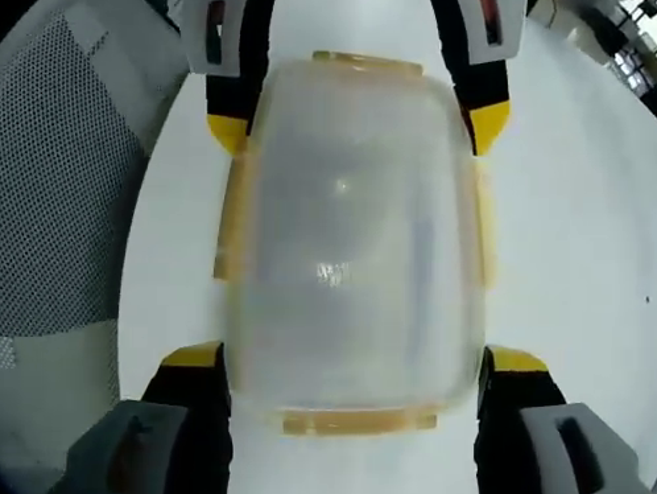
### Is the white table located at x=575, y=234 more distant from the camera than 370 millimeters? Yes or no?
no

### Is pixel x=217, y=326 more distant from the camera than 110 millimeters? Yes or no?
yes

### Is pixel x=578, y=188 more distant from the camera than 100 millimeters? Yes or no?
yes

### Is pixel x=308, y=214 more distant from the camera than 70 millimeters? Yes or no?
yes

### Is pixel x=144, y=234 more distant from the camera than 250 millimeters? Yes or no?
no

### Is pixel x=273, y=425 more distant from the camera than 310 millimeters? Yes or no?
no

